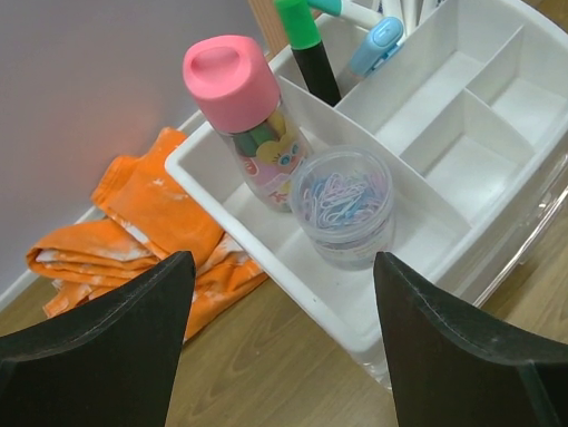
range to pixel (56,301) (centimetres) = 54.9
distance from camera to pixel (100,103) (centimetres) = 58.8
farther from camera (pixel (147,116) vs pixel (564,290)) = pixel (147,116)
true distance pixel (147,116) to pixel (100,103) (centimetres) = 7.1
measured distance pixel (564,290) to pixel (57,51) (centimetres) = 61.4
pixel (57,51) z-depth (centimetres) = 51.9
